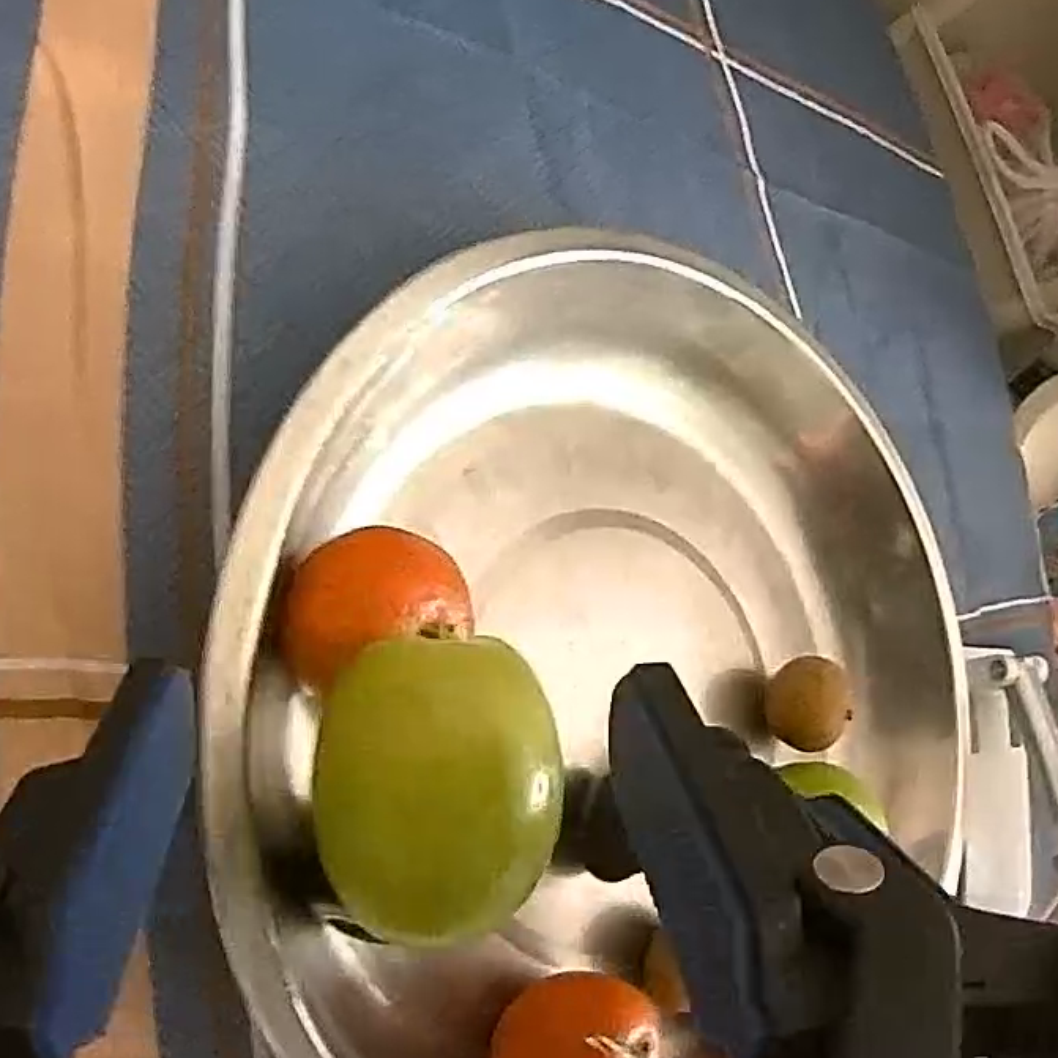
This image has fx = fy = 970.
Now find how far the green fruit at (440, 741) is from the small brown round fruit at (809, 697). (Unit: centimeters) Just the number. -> 14.5
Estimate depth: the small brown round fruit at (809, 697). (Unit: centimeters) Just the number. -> 23.3
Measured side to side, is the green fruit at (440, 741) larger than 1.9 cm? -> yep
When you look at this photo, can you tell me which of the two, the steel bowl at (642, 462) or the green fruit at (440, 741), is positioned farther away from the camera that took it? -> steel bowl
